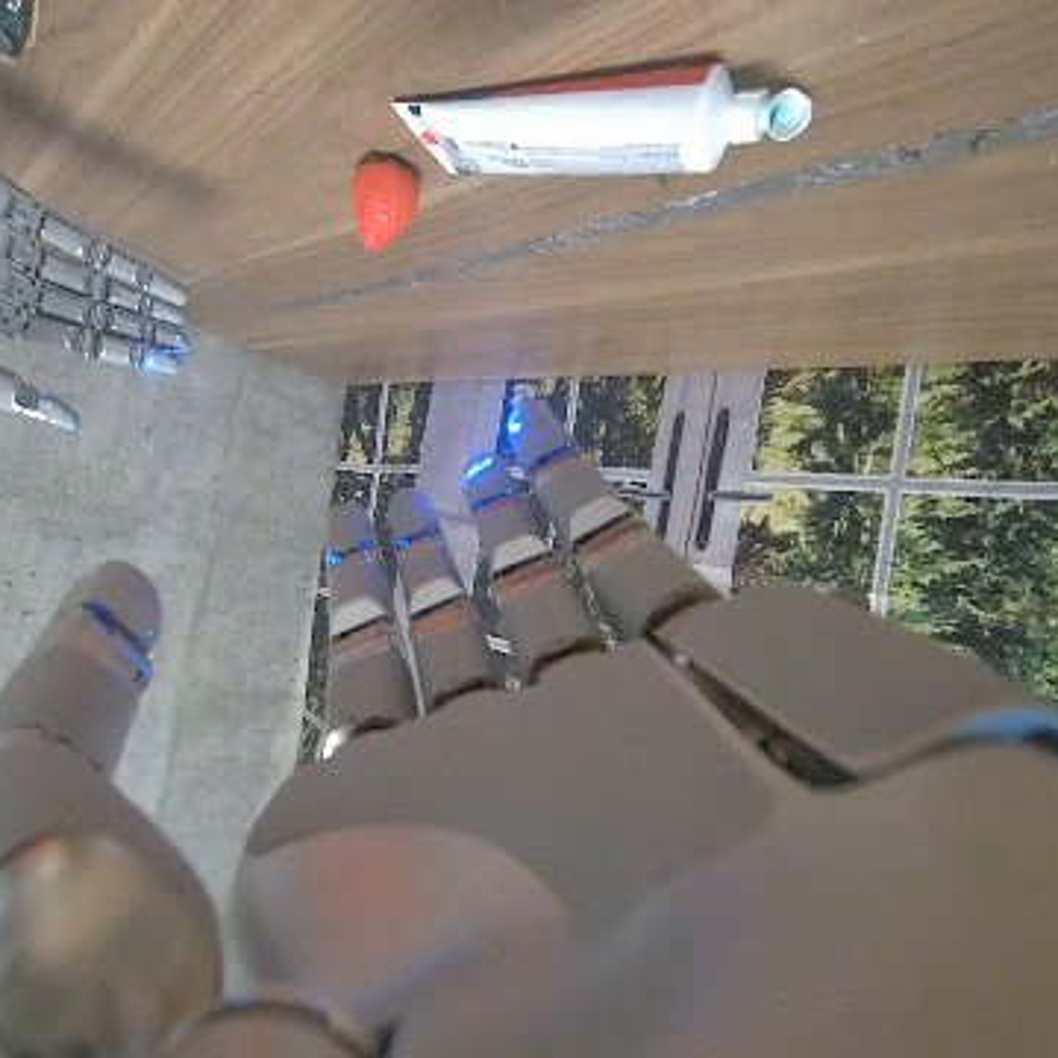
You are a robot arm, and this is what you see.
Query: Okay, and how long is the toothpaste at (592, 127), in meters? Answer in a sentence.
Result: The longest side of the toothpaste at (592, 127) is approximately 0.185 meters.
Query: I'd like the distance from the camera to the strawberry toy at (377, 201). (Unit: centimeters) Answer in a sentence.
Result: From where the picture was taken, the strawberry toy at (377, 201) is about 39.8 centimeters away.
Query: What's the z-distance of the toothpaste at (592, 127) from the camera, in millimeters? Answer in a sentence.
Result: The toothpaste at (592, 127) has a depth from the camera of 294 millimeters.
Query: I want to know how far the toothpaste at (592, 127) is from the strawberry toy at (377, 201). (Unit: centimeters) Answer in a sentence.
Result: The segment joining the toothpaste at (592, 127) and the strawberry toy at (377, 201) has a length of 15.0 centimeters.
